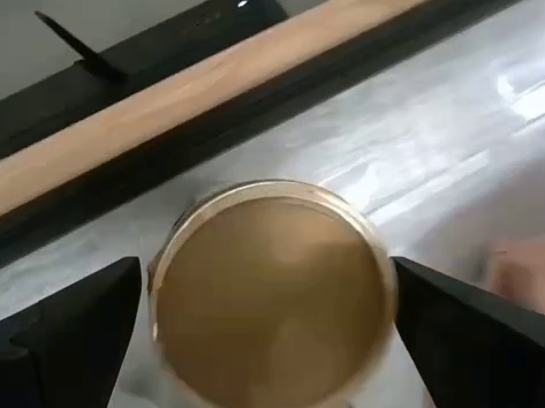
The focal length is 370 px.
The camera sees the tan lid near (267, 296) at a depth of 0.095 m.
